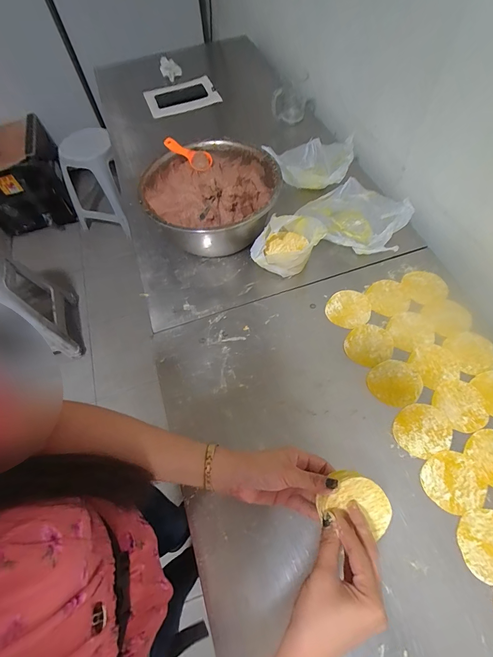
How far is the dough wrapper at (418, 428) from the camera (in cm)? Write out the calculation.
Edges: (392, 431), (453, 431)
Real size ≈ 9.5 cm
Size in pixels = 453 − 392 = 61 px
Focal length ≈ 320 px
Depth = focal length × real size / size in pixels = 320 × 9.5 / 61 = 49.8 cm
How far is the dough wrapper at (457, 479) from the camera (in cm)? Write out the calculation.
Edges: (432, 455), (474, 509)
Real size ≈ 9.9 cm
Size in pixels = √((474 − 432)² + (509 − 455)²) = 68 px
Depth = focal length × real size / size in pixels = 320 × 9.9 / 68 = 46.6 cm
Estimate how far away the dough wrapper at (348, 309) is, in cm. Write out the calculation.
Edges: (324, 309), (371, 309)
Real size ≈ 9.0 cm
Size in pixels = 371 − 324 = 47 px
Depth = focal length × real size / size in pixels = 320 × 9.0 / 47 = 61.3 cm
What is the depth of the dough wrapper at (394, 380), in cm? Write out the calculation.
Edges: (366, 383), (423, 383)
Real size ≈ 9.6 cm
Size in pixels = 423 − 366 = 57 px
Depth = focal length × real size / size in pixels = 320 × 9.6 / 57 = 53.9 cm
